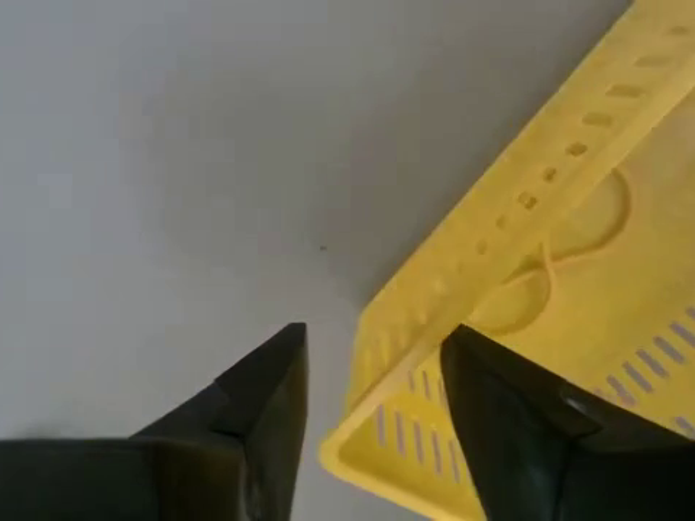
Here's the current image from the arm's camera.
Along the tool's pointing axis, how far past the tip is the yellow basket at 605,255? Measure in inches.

2

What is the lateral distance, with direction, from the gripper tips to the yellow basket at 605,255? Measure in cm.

right: 8

